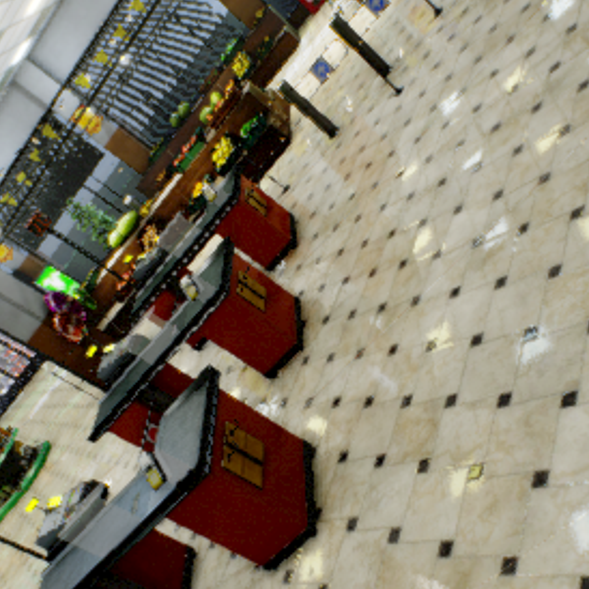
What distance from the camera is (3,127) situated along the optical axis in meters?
20.2

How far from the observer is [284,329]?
6320 millimetres

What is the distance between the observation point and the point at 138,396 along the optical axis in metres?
6.57

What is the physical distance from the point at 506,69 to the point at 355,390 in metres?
3.38

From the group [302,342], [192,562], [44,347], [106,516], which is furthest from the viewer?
[44,347]

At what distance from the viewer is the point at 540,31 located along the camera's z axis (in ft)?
20.7

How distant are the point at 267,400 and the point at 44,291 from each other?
17.5 m

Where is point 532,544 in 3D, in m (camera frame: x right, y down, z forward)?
(1.09, 1.15, 2.99)

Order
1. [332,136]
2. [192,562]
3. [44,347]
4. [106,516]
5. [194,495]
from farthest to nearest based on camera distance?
[44,347] → [332,136] → [192,562] → [106,516] → [194,495]

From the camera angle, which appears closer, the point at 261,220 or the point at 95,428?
the point at 95,428

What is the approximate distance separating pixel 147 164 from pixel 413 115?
46.0ft

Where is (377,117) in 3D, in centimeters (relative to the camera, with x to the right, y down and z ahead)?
(106, -216, 880)

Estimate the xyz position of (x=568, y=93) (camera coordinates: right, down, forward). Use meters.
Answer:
(2.06, -1.48, 5.23)

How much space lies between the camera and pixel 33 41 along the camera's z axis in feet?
61.3

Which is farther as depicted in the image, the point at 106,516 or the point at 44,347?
the point at 44,347

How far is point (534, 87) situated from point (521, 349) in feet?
9.26

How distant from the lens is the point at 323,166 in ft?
31.1

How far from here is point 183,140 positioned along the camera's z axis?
63.4 feet

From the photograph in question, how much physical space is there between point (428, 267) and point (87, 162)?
1711cm

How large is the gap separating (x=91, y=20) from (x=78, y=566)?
1717cm

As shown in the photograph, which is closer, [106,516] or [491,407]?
[491,407]

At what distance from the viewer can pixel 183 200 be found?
13.2m

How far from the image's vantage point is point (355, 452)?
15.2ft
